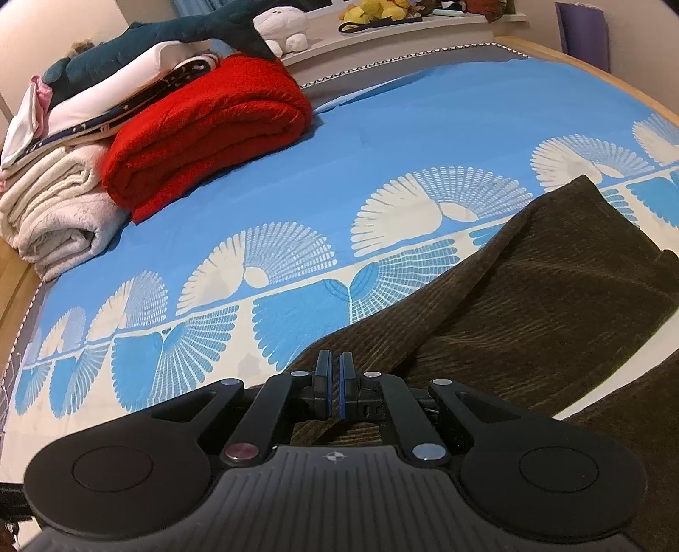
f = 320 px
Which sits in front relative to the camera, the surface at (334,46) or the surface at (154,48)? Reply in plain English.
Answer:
Measured from the camera, the closer of the surface at (334,46) and the surface at (154,48) is the surface at (154,48).
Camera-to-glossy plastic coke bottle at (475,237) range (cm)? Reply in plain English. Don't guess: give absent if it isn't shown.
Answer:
absent
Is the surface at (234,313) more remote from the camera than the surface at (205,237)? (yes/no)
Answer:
no
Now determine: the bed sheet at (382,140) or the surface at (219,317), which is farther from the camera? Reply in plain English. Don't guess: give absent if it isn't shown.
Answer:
Of the bed sheet at (382,140) and the surface at (219,317), the camera is farther from the bed sheet at (382,140).
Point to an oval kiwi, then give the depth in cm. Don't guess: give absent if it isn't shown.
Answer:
absent
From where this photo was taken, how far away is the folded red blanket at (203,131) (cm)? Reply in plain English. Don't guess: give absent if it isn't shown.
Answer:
The folded red blanket at (203,131) sits 62 centimetres from the camera.
